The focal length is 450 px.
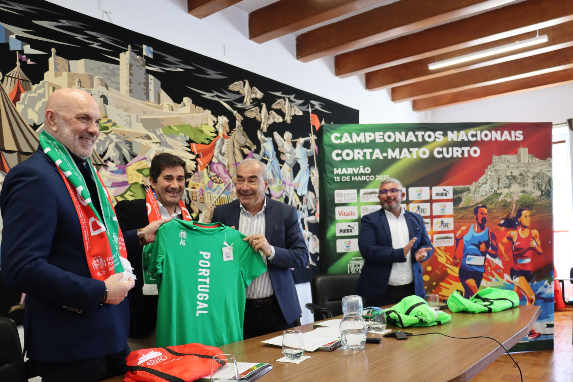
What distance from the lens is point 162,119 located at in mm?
3734

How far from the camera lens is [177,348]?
5.37 feet

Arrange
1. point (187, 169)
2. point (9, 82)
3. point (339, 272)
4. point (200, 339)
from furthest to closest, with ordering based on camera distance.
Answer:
point (339, 272) > point (187, 169) > point (9, 82) > point (200, 339)

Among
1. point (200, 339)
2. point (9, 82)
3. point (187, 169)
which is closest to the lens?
point (200, 339)

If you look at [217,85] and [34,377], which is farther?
[217,85]

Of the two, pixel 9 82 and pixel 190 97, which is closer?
pixel 9 82

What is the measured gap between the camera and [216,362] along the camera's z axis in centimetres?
124

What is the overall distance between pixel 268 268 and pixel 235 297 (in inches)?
11.5

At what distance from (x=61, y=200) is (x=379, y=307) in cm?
159

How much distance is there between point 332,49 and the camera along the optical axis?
5055 mm

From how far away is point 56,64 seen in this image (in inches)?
119

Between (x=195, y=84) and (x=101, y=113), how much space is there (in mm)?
1022

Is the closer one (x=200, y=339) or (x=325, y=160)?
(x=200, y=339)

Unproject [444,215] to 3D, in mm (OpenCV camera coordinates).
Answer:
(1710, 264, 4898)

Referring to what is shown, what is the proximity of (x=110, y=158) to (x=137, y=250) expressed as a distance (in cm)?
130

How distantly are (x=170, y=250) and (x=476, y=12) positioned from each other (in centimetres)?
361

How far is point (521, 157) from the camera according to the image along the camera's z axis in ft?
16.4

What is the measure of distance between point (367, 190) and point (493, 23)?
7.12 ft

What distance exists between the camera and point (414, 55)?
5.29 meters

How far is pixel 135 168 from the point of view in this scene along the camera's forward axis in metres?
3.50

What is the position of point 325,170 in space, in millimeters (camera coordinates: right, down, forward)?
(409, -215, 4762)

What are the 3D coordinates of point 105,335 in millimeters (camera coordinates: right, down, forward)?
(-636, 508, 1597)

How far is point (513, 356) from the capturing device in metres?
4.76
